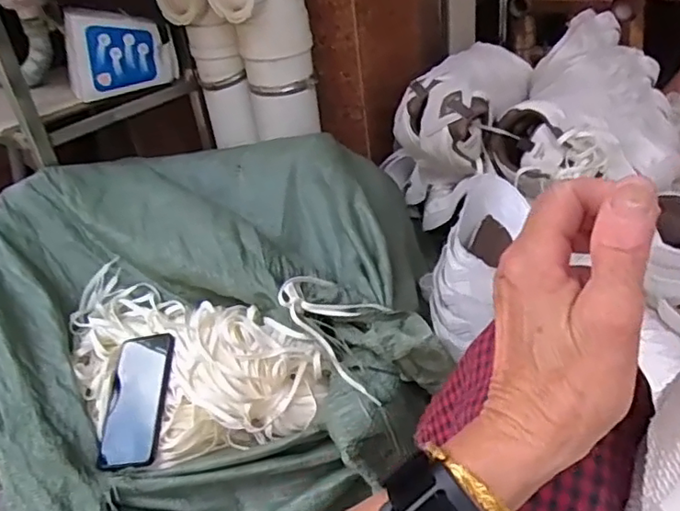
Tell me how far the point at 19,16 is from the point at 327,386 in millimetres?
842

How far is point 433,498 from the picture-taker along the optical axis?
0.241 m

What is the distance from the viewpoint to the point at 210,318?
2.347 ft

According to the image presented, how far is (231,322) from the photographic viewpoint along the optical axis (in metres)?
0.688

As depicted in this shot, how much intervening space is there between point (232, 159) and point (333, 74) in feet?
0.759

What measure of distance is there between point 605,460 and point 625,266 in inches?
5.66

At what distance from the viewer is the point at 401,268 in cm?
77.5

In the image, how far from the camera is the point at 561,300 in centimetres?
24.6

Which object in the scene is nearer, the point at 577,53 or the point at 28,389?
the point at 28,389

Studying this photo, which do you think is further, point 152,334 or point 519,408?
point 152,334

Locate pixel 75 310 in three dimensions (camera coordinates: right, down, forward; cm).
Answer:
(-36.9, 7.6, 82.7)

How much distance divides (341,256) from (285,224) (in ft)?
0.332

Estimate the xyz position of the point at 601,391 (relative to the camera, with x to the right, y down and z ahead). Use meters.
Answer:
(0.105, 0.055, 0.235)

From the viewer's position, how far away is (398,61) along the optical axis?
109.1 cm

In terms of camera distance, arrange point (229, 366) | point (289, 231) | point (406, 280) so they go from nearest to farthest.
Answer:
point (229, 366)
point (406, 280)
point (289, 231)

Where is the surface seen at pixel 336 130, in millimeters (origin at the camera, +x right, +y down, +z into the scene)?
(-6, -225, 1066)

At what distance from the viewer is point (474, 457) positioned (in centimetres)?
24.8

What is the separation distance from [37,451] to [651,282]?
0.760 metres

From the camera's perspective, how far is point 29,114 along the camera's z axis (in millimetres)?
891

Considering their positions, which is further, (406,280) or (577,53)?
(577,53)

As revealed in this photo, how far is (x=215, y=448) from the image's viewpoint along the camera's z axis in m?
0.686

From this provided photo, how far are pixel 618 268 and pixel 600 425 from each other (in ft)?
0.213

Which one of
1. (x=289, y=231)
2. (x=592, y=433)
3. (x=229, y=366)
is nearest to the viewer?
(x=592, y=433)
